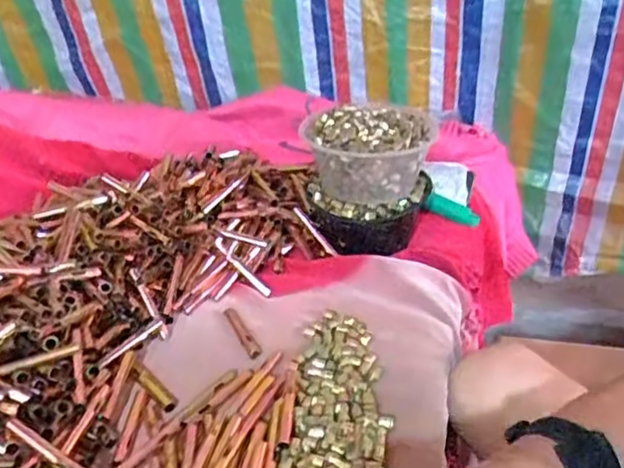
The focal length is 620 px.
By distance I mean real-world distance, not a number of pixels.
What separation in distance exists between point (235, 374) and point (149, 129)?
0.539 metres

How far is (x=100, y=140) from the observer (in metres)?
1.010

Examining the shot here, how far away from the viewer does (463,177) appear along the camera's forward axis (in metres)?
0.906

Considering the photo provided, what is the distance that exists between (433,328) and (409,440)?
15.4cm

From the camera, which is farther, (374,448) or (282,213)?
(282,213)

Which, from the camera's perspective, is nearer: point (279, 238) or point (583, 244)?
point (279, 238)

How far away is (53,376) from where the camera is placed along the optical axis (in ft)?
1.798

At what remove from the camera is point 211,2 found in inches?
38.22

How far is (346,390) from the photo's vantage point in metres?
0.590

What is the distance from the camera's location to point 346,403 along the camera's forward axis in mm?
575

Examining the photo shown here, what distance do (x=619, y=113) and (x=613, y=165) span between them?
0.325 ft

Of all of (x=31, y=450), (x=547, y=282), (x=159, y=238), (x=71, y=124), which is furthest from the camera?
(x=547, y=282)

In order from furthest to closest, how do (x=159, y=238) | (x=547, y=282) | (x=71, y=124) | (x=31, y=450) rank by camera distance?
(x=547, y=282) > (x=71, y=124) > (x=159, y=238) > (x=31, y=450)

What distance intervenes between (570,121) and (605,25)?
165 mm

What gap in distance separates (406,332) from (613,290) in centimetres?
75.2

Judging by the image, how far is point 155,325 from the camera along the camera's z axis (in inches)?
26.19

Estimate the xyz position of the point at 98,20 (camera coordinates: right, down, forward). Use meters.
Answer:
(-0.348, -0.349, 1.032)

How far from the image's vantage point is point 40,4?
1038 millimetres

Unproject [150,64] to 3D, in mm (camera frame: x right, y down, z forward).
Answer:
(-274, -290, 1073)

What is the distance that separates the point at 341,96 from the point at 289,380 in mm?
582

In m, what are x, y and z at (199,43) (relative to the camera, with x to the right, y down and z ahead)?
(-0.184, -0.313, 1.026)

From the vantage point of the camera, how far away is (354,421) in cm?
55.3

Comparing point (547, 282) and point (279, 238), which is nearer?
point (279, 238)
